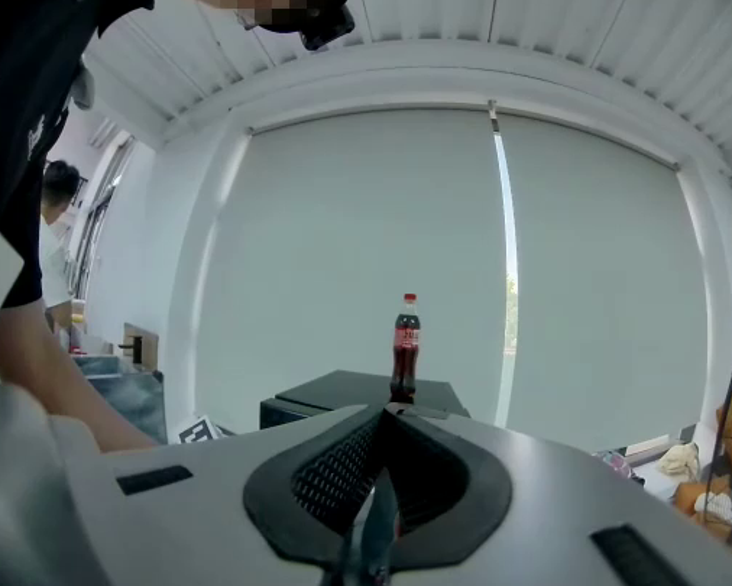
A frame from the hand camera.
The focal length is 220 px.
The distance between the lens and the surface at x=384, y=214 is 1027 millimetres.
From the lens, the surface at x=326, y=133 is about 1212 millimetres away.
The range from the camera to the surface at x=369, y=181 is 1077 millimetres.
The camera's distance to the surface at x=213, y=146 comes out to 1187 millimetres.
Along the camera's viewing axis, the surface at x=203, y=172 is 1151 millimetres out.
The camera is separated from the surface at x=204, y=355 by 1158 millimetres.
